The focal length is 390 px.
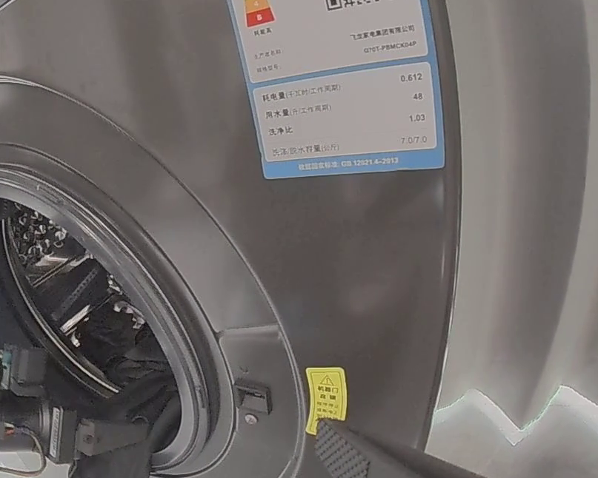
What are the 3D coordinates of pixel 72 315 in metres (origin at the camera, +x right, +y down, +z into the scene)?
(-0.294, 0.108, 0.448)

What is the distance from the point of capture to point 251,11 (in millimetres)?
127

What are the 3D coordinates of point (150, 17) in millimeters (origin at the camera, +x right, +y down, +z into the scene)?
(-53, -90, 133)

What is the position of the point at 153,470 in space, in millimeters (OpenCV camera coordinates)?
(-120, 222, 313)

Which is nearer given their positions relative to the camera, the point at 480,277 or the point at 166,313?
the point at 166,313

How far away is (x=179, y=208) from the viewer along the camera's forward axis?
177 millimetres

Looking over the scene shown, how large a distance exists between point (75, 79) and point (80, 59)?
0.43 inches

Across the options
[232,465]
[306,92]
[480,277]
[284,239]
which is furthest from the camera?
[480,277]

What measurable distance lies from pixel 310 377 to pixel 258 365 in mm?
33

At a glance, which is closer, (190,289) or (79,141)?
(79,141)

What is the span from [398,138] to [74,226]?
17.9 cm

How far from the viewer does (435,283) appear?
15.8cm

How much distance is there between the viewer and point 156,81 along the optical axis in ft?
0.480

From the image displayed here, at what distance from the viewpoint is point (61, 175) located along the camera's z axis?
19.7 centimetres

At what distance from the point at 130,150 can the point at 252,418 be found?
0.179m

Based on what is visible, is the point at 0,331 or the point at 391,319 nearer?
the point at 391,319

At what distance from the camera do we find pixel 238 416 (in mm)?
241

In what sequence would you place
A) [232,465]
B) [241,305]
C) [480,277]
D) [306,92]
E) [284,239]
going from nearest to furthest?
[306,92]
[284,239]
[241,305]
[232,465]
[480,277]

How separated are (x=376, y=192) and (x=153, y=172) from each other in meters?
0.099

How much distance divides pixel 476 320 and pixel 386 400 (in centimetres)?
54.1

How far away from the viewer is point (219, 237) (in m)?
0.178

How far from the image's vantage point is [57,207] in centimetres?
19.9

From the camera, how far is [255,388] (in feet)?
0.725
